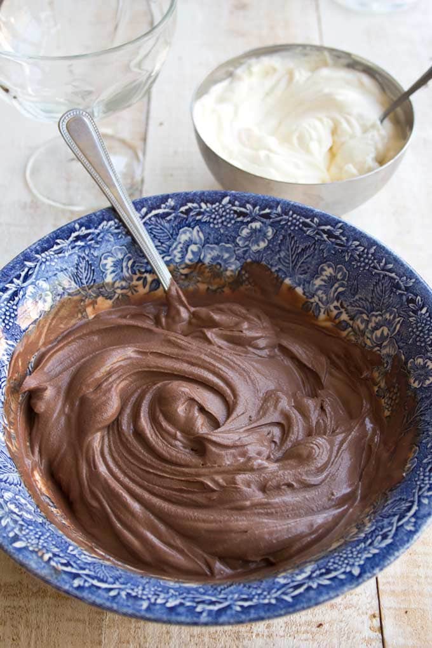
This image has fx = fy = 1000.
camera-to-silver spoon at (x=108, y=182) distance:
536 millimeters
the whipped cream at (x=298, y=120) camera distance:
631 millimeters
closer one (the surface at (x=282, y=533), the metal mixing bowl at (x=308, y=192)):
the surface at (x=282, y=533)
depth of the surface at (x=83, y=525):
476 millimeters
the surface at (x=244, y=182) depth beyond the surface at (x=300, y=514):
118 millimeters
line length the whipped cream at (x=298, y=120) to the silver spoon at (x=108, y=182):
155 millimeters
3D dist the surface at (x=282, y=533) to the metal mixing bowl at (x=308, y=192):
209 millimeters
